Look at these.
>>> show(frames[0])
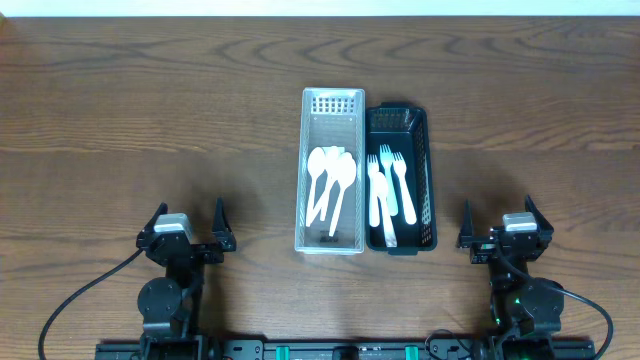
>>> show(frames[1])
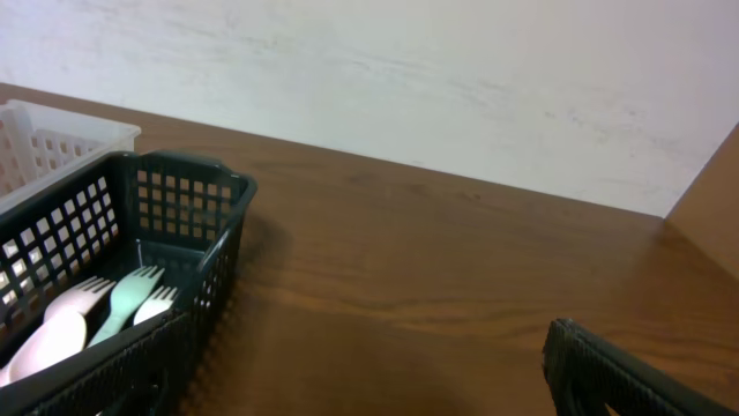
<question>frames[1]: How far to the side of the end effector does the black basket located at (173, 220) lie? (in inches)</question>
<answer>6.8 inches left</answer>
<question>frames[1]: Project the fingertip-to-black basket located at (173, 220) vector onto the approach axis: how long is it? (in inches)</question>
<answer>8.9 inches</answer>
